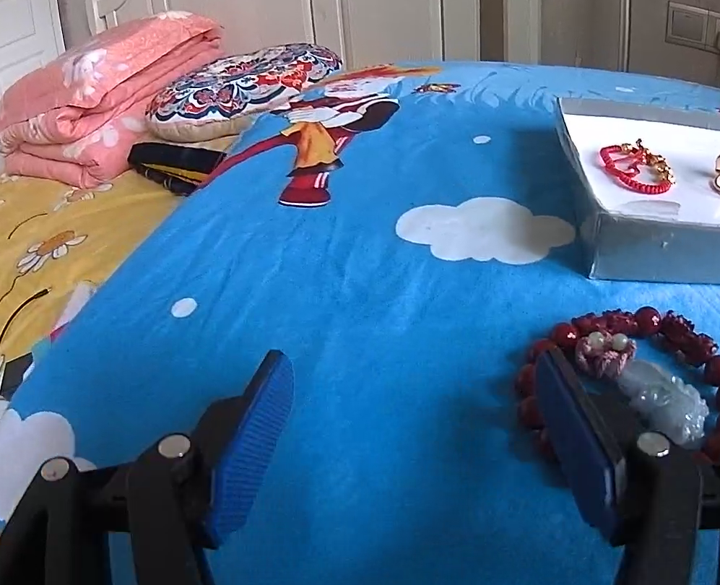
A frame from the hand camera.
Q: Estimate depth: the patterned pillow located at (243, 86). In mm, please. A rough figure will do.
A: 619 millimetres
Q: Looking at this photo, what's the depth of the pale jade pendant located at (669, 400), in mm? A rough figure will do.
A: 109 millimetres
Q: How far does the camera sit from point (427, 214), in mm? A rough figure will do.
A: 230 millimetres
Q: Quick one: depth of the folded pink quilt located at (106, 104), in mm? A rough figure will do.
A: 775 millimetres
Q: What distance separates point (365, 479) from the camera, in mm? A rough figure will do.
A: 123 millimetres
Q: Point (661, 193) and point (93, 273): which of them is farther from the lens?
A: Point (93, 273)
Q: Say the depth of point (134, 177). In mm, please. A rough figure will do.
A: 806 millimetres
